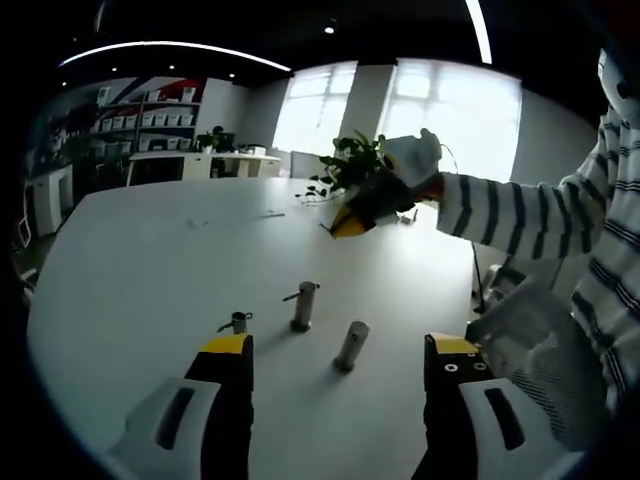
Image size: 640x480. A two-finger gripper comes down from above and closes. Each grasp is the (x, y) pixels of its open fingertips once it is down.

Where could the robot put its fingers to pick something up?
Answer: [[342, 336], [360, 357]]

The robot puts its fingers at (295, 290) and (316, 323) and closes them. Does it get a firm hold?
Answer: Yes

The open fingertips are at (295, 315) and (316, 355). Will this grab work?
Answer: No

